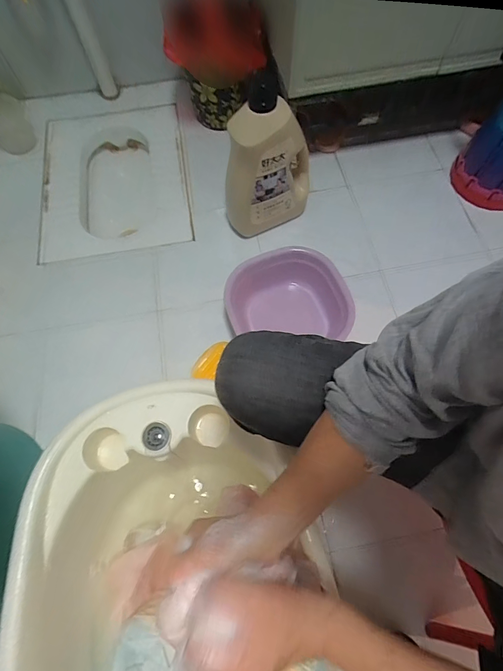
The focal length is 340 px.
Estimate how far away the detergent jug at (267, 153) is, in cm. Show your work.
Endpoints: (264, 69), (264, 232)
True span: about 38.4 cm
Apparent span = 232 - 69 = 163 px
Distance from the camera = focal length * true span / apparent span = 340 * 38.4 / 163 = 80.1 cm
